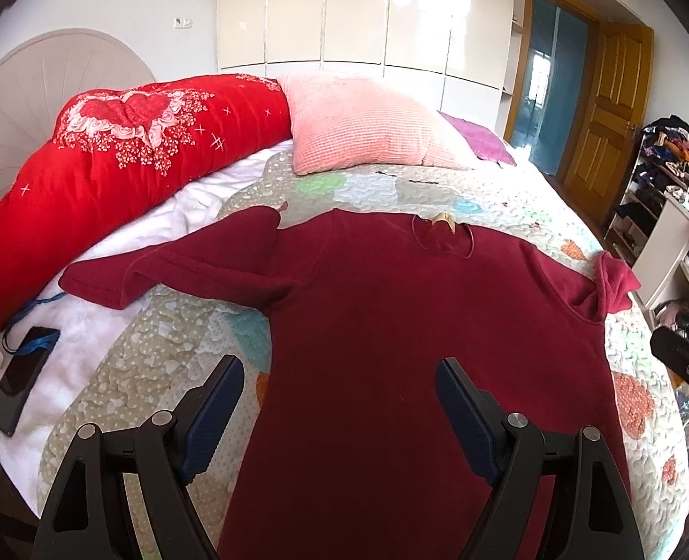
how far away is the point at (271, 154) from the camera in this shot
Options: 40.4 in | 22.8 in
22.8 in
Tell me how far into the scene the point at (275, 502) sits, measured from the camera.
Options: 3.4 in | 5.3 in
5.3 in
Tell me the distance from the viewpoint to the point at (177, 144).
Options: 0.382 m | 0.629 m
0.382 m
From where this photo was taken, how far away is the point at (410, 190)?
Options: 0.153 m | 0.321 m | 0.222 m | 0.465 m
0.465 m
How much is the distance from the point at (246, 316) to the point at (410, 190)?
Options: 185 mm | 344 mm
344 mm
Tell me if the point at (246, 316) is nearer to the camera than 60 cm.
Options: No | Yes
Yes
